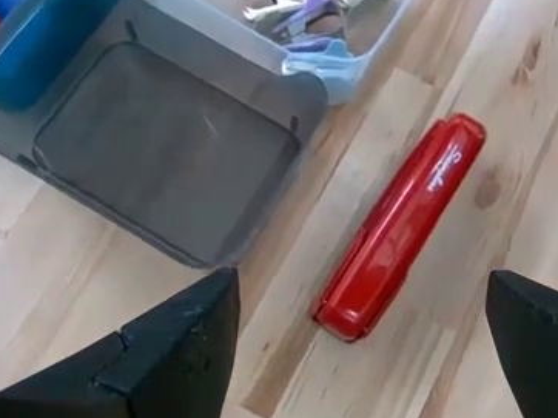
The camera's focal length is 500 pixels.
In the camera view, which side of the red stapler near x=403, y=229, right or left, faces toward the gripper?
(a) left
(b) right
a

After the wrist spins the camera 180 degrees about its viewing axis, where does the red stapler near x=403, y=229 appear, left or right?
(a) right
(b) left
b

